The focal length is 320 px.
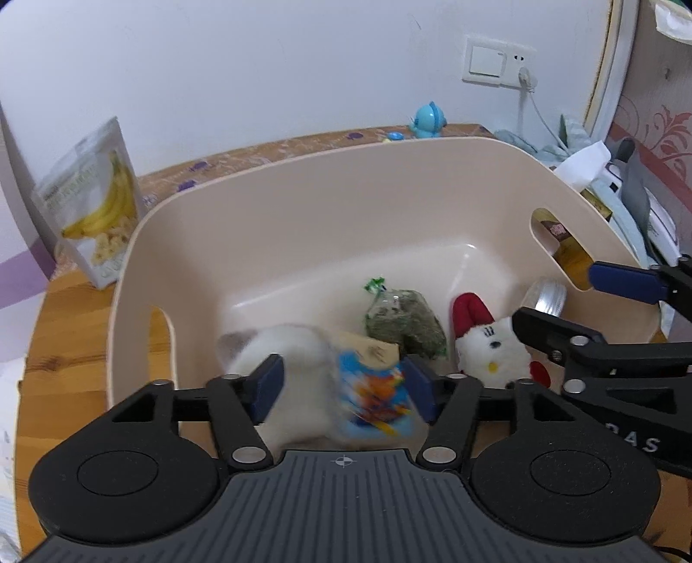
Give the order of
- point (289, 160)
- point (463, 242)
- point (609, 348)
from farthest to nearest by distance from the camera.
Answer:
point (463, 242) → point (289, 160) → point (609, 348)

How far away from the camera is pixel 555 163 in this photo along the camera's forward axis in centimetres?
42.9

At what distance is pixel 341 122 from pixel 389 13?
7.93 inches

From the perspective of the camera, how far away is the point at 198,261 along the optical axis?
227mm

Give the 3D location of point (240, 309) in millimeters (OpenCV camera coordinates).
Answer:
(-89, 22, 267)

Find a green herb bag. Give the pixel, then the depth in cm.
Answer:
[404,323], 22.4 cm

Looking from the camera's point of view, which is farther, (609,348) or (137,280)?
(137,280)

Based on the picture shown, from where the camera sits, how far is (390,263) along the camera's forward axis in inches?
11.43

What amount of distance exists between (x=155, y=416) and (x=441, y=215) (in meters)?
0.269

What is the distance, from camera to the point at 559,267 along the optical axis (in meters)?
0.219

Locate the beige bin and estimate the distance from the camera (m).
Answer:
(302, 208), 0.233 m

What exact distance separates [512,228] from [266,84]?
38.4 cm

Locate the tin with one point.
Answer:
[547, 297]

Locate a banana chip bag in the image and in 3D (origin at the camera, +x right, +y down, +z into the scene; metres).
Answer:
[93,208], at (-0.250, -0.075, 0.243)

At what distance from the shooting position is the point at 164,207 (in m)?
0.183

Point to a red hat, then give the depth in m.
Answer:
(471, 312), 0.238 m

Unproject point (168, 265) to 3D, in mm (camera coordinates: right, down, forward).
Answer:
(-120, -13, 197)

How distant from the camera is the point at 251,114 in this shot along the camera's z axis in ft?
1.402

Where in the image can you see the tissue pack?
(373, 400)

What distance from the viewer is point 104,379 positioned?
0.226 m

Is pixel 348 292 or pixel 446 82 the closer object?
pixel 348 292

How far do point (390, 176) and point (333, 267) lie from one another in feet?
0.309

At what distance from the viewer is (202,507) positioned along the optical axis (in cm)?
4.3
